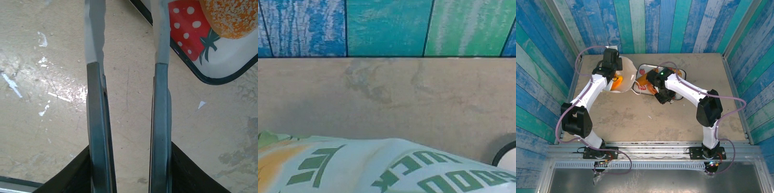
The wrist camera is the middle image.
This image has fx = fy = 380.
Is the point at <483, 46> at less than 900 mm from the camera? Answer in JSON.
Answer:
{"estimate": true}
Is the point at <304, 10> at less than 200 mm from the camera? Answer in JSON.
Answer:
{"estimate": false}
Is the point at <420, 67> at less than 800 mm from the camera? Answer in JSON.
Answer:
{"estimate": true}
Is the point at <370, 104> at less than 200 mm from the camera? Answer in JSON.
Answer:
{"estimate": false}
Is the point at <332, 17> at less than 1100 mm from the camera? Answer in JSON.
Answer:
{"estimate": true}
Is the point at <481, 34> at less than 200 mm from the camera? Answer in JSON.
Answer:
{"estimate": false}
